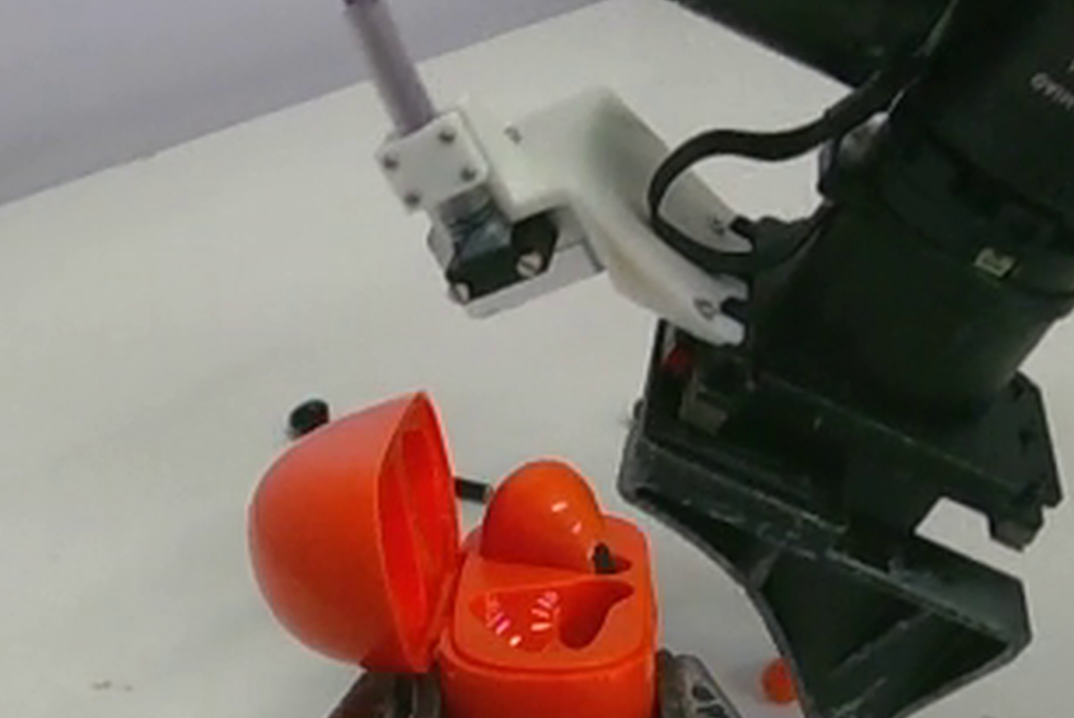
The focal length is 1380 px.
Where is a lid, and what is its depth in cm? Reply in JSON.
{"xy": [355, 513], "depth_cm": 12.4}
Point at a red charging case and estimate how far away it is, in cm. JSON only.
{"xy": [533, 625], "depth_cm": 12.9}
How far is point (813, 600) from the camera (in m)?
0.330
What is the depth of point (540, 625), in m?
0.129
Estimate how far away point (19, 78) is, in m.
0.633
